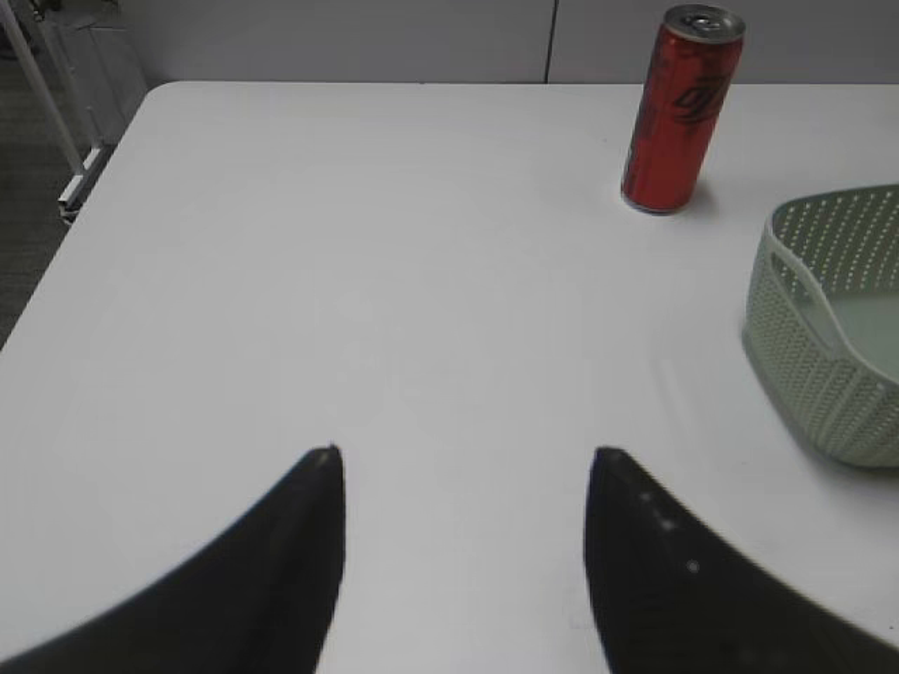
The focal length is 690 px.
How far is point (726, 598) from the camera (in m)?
0.07
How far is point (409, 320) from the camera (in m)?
0.49
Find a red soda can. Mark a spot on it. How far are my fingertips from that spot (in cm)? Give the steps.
Where the fingertips would meet: pixel (462, 496), depth ~ 12.0 cm
Red soda can: pixel (680, 110), depth ~ 50.9 cm
Ahead = object depth - fingertip depth = 50.9 - 12.0 = 38.9 cm
Right of the fingertips ~ 16.7 cm
Down from the fingertips ~ -18.1 cm
Straight-line distance = sqrt(ahead**2 + right**2 + down**2) = sqrt(38.9**2 + 16.7**2 + (-18.1)**2) = 46.0 cm
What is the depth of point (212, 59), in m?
0.72
